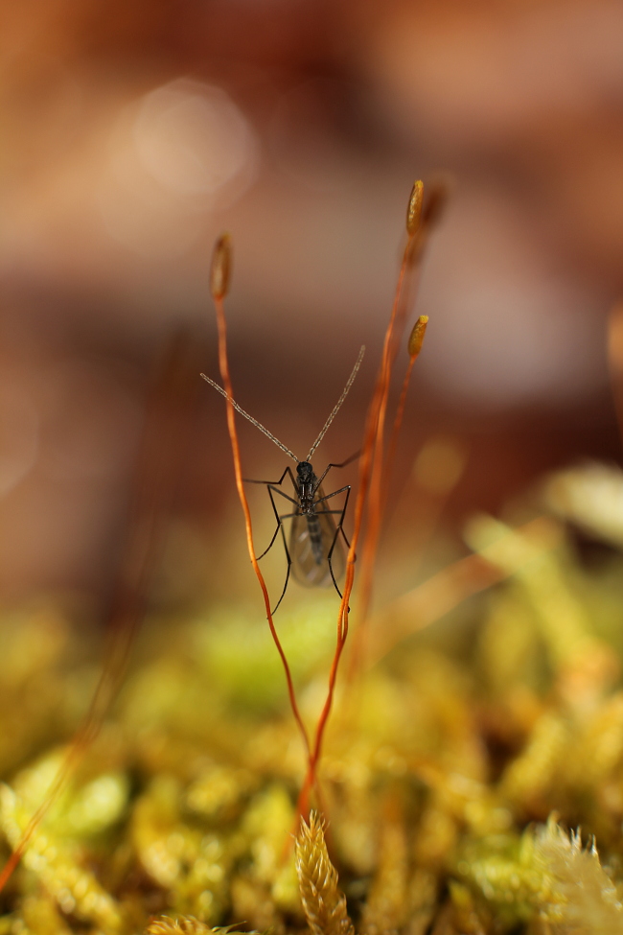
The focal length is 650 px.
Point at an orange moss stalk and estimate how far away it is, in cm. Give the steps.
Pixel: (365, 488)
Endpoints: (303, 814), (418, 181)
Size in pixels = √((418 − 303)² + (814 − 181)²) = 643 px
Physical size ≈ 1.8 cm
Depth = focal length × physical size / size in pixels = 650 × 1.8 / 643 = 1.8 cm
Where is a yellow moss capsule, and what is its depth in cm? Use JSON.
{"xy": [220, 267], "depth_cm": 1.7}
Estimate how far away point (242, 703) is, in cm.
2.8
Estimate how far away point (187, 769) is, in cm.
2.3
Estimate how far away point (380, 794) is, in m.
0.021
